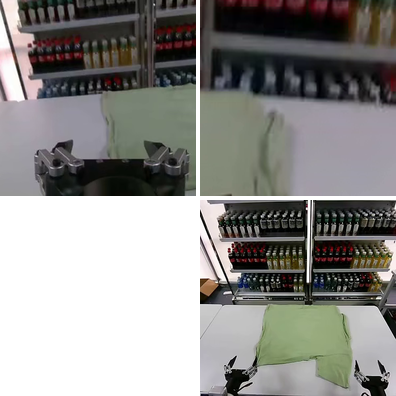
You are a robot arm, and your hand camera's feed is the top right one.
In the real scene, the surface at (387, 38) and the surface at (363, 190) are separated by 602 mm, point to point.
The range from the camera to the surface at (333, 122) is 558 mm.
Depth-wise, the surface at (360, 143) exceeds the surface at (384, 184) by 73 mm.
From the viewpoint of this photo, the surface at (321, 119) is 562 mm away.
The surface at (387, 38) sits 975 mm from the camera.
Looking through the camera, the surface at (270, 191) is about 410 mm away.
